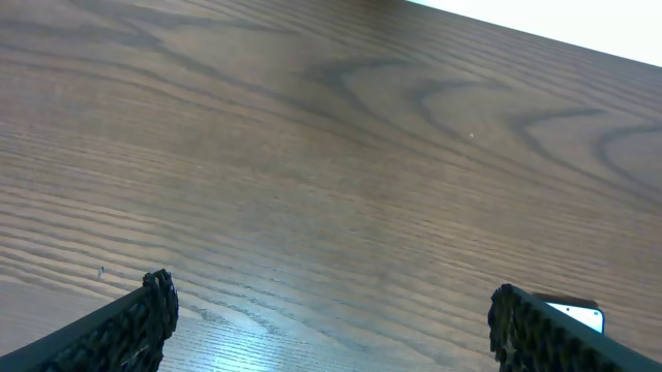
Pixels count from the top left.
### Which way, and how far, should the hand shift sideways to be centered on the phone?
right: 9.5 inches

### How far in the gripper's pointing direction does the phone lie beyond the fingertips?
around 6.6 inches

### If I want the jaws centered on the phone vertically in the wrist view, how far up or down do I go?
down: 7.0 inches

